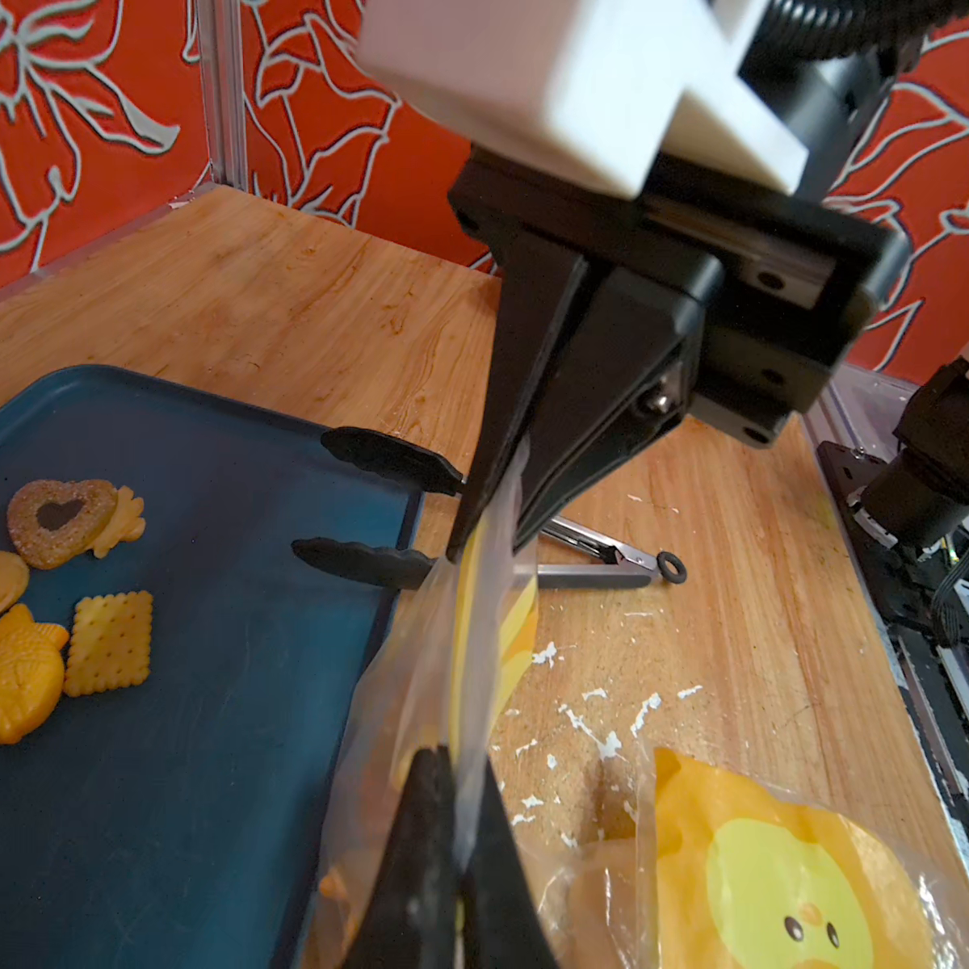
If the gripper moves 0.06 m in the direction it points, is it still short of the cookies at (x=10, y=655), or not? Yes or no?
Yes
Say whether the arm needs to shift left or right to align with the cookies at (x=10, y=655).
Left
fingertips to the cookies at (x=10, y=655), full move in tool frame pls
Left by 0.197 m, down by 0.088 m, forward by 0.116 m
